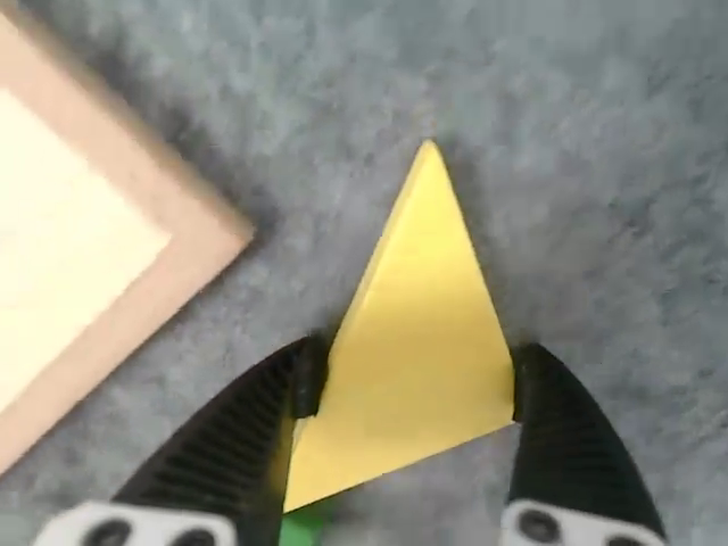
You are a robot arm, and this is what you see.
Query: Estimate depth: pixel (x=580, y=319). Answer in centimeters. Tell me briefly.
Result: Relative to the camera, pixel (x=580, y=319) sits at a depth of 11.0 cm.
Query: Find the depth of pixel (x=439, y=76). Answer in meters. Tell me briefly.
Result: Along the camera's viewing axis, pixel (x=439, y=76) is 0.089 m out.
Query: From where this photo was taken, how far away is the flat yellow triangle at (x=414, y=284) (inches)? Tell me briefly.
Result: The distance between the lens and the flat yellow triangle at (x=414, y=284) is 3.9 in.
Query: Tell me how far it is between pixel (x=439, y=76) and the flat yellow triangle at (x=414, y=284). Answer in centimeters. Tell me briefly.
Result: From pixel (x=439, y=76) to the flat yellow triangle at (x=414, y=284) it is 3.8 cm.
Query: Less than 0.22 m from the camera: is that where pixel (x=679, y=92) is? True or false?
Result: True
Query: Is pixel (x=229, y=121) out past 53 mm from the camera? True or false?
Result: True
